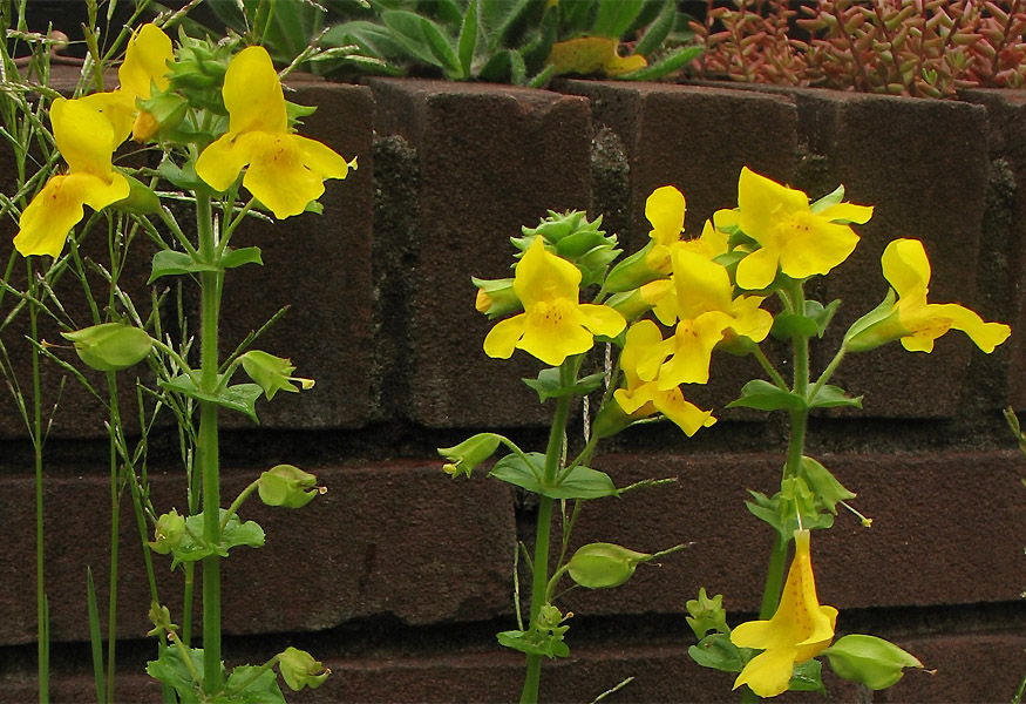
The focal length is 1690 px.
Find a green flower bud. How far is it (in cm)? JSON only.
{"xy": [869, 661], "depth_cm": 41.6}
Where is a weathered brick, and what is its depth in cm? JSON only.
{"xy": [474, 231], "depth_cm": 52.3}
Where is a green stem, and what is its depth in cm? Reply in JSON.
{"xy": [210, 451], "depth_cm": 42.2}
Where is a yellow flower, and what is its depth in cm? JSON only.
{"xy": [266, 142], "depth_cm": 39.5}
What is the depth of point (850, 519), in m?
0.575
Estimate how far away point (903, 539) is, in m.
0.578
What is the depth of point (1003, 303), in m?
0.572
